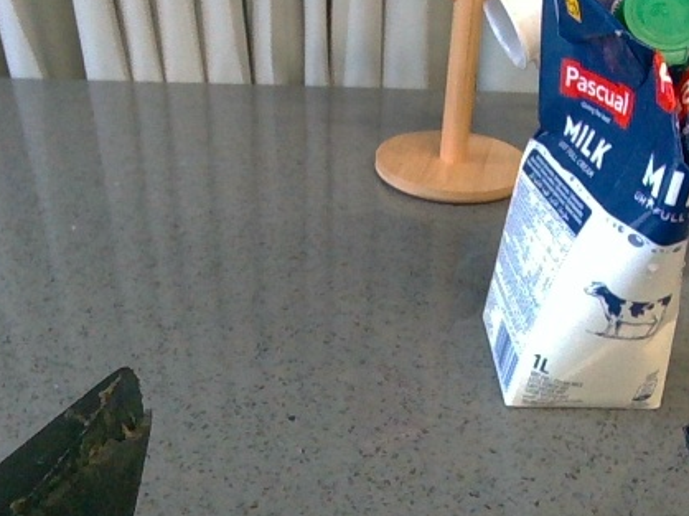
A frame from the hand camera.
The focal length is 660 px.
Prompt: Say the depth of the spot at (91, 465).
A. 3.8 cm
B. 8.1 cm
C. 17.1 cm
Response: B. 8.1 cm

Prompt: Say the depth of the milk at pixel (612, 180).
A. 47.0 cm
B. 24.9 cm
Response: B. 24.9 cm

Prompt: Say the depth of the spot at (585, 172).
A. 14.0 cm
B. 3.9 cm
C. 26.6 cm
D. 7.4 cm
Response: C. 26.6 cm

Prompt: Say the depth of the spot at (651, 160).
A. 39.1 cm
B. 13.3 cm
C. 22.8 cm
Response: C. 22.8 cm

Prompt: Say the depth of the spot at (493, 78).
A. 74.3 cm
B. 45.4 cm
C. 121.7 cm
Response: A. 74.3 cm

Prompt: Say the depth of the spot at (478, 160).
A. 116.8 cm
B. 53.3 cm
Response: B. 53.3 cm

